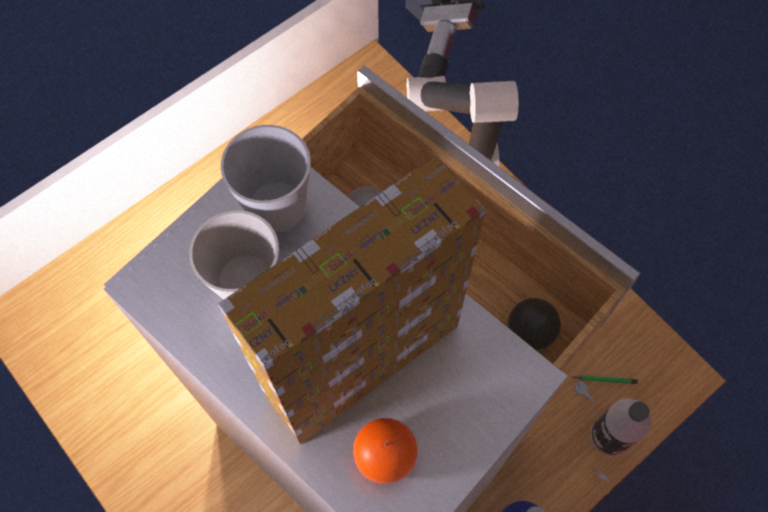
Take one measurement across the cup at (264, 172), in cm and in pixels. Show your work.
Actual size ≈ 9.6 cm
Endpoints: (259, 215), (270, 125)
Apparent size = √((270 − 259)² + (215 − 125)²) = 91 px
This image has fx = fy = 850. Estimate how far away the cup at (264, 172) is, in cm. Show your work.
Depth = focal length × actual size / apparent size = 850 × 9.6 / 91 = 89.7 cm
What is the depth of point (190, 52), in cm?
273.0
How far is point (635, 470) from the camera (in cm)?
220.4
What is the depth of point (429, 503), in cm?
82.9
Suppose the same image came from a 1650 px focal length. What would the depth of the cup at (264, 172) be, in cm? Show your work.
Depth = focal length × actual size / apparent size = 1650 × 9.6 / 91 = 174.1 cm
